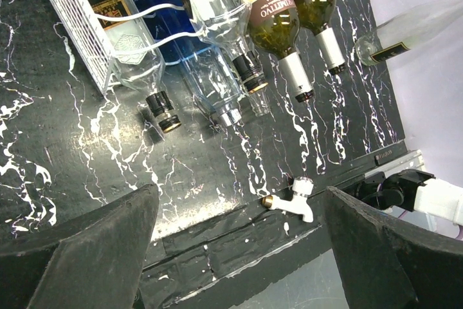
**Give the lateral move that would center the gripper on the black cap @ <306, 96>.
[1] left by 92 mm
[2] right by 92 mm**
2

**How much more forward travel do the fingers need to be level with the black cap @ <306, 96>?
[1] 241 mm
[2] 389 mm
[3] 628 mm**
1

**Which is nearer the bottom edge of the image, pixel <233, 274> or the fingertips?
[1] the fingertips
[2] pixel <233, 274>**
2

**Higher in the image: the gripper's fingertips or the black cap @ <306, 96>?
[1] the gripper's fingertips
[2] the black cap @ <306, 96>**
2

